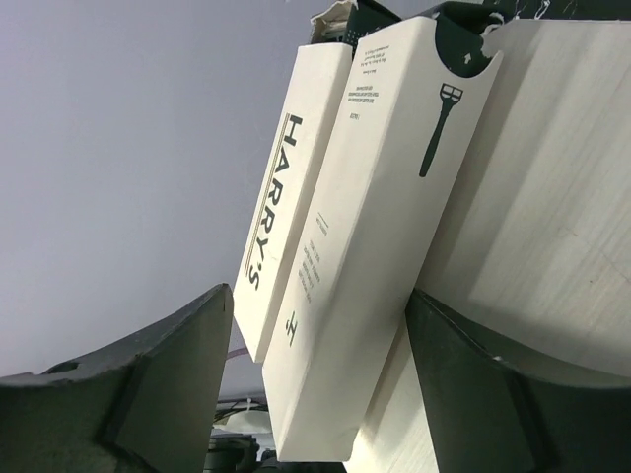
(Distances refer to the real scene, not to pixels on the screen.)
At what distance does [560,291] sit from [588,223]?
0.020 m

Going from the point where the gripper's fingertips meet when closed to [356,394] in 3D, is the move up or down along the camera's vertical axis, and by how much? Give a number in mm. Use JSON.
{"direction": "down", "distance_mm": 40}

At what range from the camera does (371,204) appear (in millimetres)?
124

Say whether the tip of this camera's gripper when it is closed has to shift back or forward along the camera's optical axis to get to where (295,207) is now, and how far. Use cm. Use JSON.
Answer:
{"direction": "forward", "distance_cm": 2.9}

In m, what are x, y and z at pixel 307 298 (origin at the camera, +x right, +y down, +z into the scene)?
(-0.005, 0.023, 0.153)

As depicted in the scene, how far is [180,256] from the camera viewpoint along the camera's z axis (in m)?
0.679

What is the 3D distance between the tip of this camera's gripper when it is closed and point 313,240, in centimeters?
2.2

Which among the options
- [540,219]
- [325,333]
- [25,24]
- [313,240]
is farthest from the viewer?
[25,24]

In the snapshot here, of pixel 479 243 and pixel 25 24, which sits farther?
pixel 25 24

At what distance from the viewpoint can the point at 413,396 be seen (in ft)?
0.477

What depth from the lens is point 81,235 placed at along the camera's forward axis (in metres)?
0.596

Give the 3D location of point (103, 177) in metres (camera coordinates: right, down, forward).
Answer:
(-0.319, -0.093, 0.565)

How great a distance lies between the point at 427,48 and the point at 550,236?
0.067m

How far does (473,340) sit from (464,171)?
0.074 metres

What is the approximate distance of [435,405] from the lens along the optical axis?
4.09 inches

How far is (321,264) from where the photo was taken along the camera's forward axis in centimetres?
14.5

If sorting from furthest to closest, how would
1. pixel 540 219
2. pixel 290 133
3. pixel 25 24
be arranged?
pixel 25 24
pixel 290 133
pixel 540 219

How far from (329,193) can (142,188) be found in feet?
1.720

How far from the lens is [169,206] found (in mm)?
625

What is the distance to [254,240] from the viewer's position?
0.733 feet

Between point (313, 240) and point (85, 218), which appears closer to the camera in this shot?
point (313, 240)

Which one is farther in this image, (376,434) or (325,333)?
(376,434)

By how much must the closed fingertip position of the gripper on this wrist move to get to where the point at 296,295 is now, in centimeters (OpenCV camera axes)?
(-0.8, 0.4, 1.8)

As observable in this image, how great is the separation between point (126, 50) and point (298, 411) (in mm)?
528

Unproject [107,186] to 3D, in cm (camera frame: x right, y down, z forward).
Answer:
(-31.7, -8.1, 57.4)

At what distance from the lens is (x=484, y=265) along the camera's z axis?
0.130 metres

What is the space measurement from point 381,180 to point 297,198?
0.064 m
